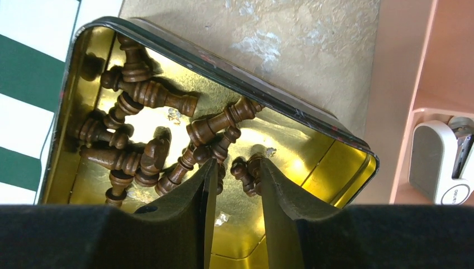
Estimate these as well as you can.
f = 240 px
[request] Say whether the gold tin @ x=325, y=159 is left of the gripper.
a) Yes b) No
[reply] b)
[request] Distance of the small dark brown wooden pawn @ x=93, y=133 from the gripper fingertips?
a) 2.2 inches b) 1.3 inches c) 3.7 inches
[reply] c)
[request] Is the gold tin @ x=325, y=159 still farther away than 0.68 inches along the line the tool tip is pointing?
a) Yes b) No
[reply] a)
